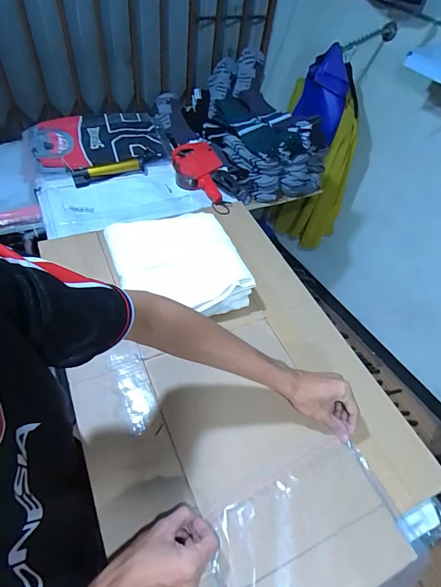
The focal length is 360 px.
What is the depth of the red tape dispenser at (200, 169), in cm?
101.5
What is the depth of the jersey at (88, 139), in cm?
105.9
